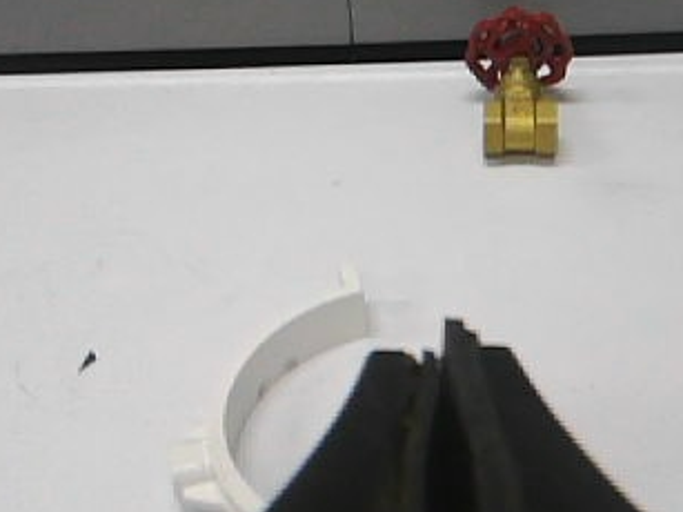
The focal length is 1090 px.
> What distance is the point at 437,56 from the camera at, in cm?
Estimated at 58.6 cm.
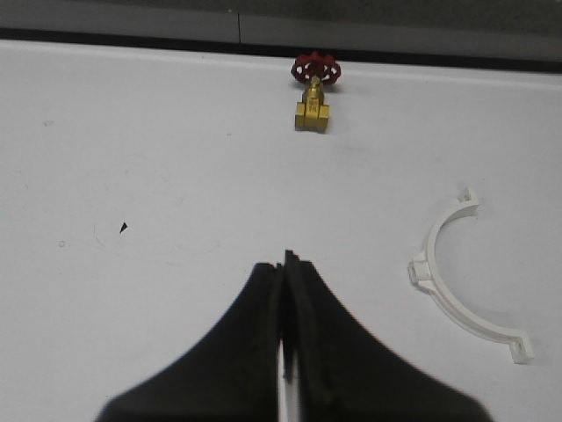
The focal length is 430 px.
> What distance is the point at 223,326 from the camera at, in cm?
Estimated at 8.6 cm.
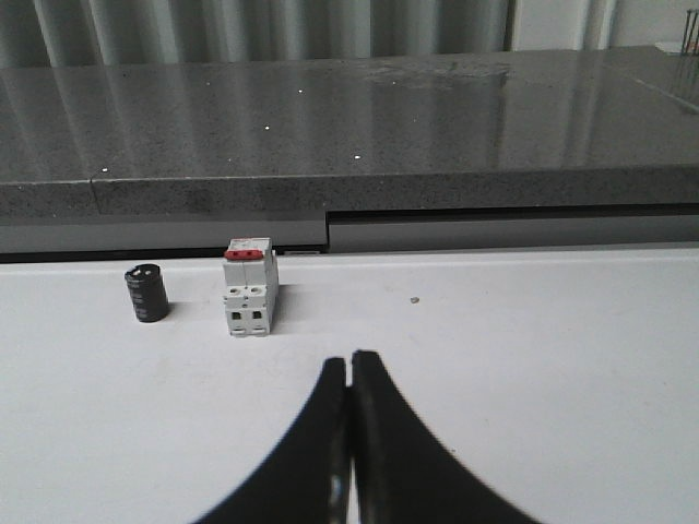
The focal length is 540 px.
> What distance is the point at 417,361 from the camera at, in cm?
Estimated at 43.0 cm.
